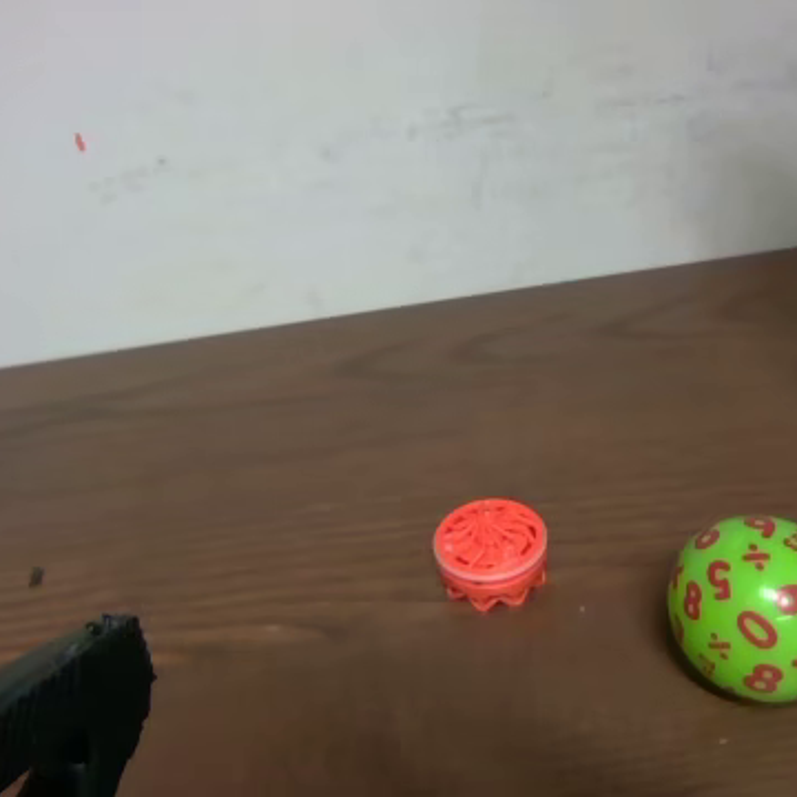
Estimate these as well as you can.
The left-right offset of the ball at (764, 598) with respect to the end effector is 95 mm to the right.
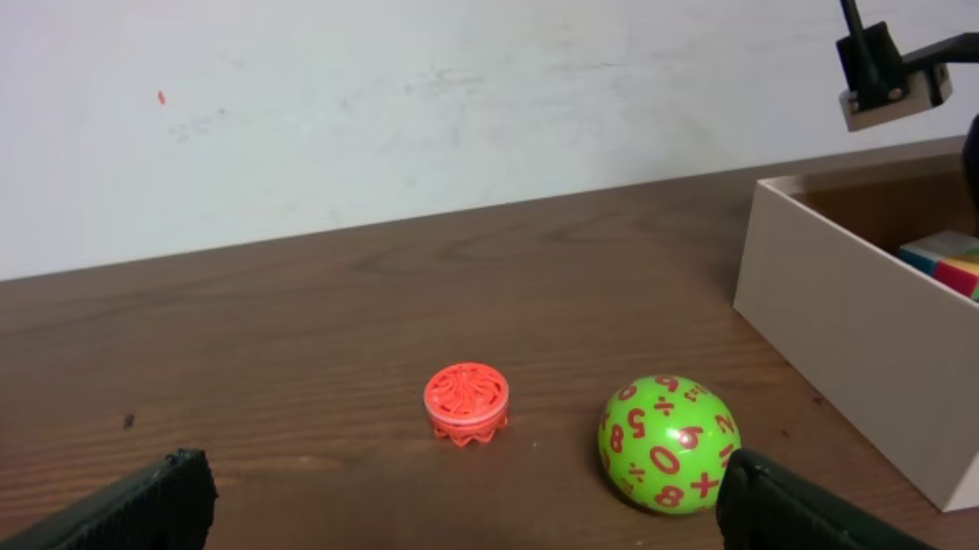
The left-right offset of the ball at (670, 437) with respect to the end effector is 95 mm to the right.
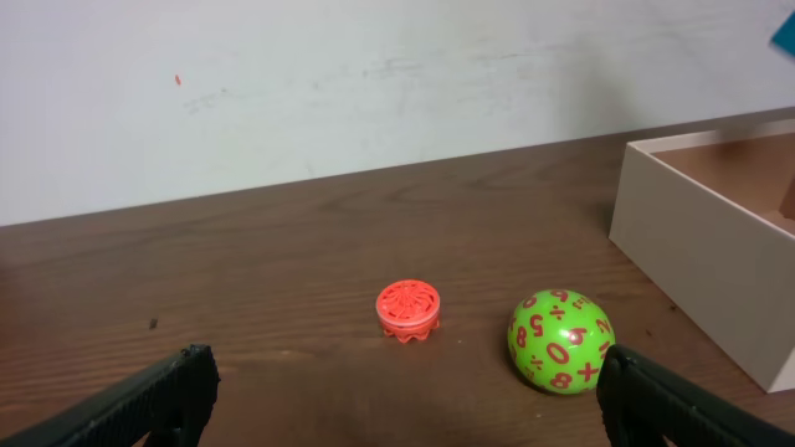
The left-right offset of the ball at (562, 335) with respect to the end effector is 95 mm to the right.
